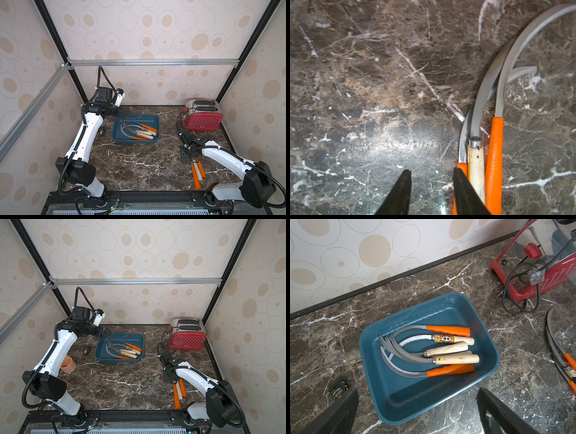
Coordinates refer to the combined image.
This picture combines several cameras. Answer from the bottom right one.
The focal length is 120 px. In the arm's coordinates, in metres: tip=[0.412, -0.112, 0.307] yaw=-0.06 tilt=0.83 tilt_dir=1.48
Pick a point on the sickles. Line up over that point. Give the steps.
Sickles: pixel (433, 352)
Going straight down, the gripper lands at: (415, 379)
Gap right in the picture: about 0.055 m
Gap up in the picture: about 0.071 m
Picture right, in the arm's axes = (cos(yaw), sin(yaw)) = (cos(-0.06), sin(-0.06)) = (0.998, -0.060)
Picture up, in the arm's axes = (-sin(yaw), cos(yaw)) = (0.060, 0.998)
Move = gap right * picture right + gap up * picture up = 0.055 * (0.998, -0.060) + 0.071 * (0.060, 0.998) = (0.059, 0.068) m
Target = tip + move = (0.412, -0.112) + (0.059, 0.068) = (0.471, -0.044) m
Length of the move = sqrt(0.059^2 + 0.068^2) = 0.090 m
Lined up to begin with (within 0.02 m)? 0.090 >= 0.02, so no
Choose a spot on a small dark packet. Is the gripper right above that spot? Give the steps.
Small dark packet: pixel (338, 389)
Going straight down, the gripper lands at: (415, 379)
Gap right in the picture: about -0.215 m
Gap up in the picture: about -0.024 m
Picture right, in the arm's axes = (cos(yaw), sin(yaw)) = (cos(-0.06), sin(-0.06)) = (0.998, -0.060)
Picture up, in the arm's axes = (-sin(yaw), cos(yaw)) = (0.060, 0.998)
Move = gap right * picture right + gap up * picture up = -0.215 * (0.998, -0.060) + (-0.024) * (0.060, 0.998) = (-0.216, -0.011) m
Target = tip + move = (0.412, -0.112) + (-0.216, -0.011) = (0.196, -0.123) m
Length of the move = sqrt((-0.216)^2 + (-0.011)^2) = 0.216 m
Lined up (within 0.02 m)? 0.216 >= 0.02, so no
